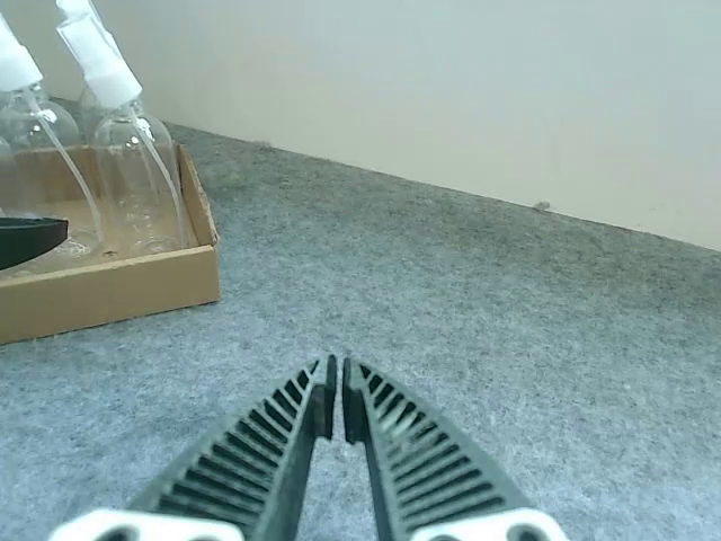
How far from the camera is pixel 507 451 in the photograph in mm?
245

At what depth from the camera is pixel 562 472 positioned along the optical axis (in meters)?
0.239

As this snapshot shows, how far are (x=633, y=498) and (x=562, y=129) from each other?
0.918 ft

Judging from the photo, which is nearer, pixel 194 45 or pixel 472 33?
pixel 472 33

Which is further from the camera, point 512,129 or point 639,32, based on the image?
point 512,129

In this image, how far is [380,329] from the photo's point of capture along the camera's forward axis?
304 millimetres

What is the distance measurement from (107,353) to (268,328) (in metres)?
0.084

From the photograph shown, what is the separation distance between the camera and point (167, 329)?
288 millimetres

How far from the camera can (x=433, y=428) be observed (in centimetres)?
10.2

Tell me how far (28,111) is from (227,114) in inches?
9.34

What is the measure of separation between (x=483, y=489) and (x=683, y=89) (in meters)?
0.384

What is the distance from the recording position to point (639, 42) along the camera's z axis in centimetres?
35.9

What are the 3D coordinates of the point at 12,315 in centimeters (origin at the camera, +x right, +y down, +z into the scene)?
(-18.4, 2.2, 26.0)

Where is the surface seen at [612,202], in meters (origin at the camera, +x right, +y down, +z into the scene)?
(0.198, -0.057, 0.423)

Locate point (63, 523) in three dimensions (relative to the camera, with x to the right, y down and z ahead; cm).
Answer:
(-12.2, 9.9, 19.9)

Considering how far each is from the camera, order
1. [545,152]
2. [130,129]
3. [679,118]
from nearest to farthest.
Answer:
[130,129], [679,118], [545,152]

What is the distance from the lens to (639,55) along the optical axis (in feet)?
1.192

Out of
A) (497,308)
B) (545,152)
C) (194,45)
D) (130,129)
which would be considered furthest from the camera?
(194,45)

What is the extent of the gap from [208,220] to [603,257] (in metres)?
0.290

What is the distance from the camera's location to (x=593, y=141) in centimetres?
40.3

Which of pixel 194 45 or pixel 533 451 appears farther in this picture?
pixel 194 45

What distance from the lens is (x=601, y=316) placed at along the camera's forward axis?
1.098 ft

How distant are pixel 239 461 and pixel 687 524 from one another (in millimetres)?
224
